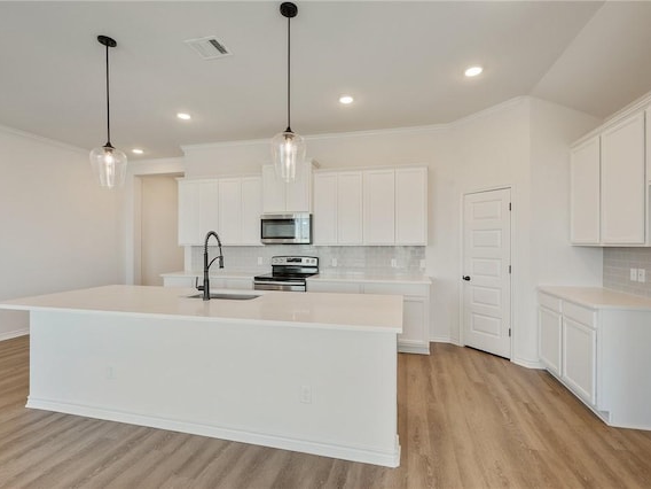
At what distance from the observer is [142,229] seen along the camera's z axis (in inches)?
254

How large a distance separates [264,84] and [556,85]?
2.89 m

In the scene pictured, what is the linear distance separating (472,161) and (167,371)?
3968 mm

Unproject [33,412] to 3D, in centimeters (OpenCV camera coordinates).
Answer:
(-234, 135, 263)

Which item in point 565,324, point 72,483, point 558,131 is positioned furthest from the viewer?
point 558,131

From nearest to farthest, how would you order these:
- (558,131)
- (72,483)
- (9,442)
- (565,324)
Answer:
(72,483) < (9,442) < (565,324) < (558,131)

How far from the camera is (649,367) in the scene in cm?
223

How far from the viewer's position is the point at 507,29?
2306 mm

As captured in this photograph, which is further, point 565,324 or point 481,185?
point 481,185

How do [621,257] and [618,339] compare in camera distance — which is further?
[621,257]

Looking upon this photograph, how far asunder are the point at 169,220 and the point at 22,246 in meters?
2.58

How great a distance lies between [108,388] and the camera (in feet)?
8.30

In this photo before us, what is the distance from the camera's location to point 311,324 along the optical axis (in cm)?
180

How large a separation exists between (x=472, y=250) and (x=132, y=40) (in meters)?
4.04

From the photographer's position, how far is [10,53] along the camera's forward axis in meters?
2.71

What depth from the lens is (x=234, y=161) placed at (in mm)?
5117

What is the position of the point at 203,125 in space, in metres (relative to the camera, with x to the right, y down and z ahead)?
(-1.65, -1.61, 4.35)

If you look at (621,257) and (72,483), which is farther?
(621,257)

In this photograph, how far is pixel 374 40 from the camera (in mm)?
2456

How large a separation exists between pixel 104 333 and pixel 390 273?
3.21 m

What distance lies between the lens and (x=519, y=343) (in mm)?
3429

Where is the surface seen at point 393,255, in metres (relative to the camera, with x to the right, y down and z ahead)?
(0.96, 0.15, 4.40)

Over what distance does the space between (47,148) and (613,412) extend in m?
7.42
